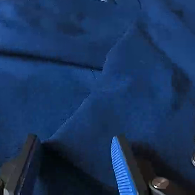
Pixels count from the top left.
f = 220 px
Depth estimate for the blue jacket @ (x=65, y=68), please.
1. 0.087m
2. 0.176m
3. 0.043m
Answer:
2.
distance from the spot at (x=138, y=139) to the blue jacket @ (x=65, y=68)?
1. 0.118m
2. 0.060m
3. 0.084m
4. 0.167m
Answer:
3.
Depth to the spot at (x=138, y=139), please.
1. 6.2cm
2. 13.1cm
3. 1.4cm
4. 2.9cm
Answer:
2.
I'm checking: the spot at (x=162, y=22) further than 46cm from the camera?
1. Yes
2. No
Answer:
2.
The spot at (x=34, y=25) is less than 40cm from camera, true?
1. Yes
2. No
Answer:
1.
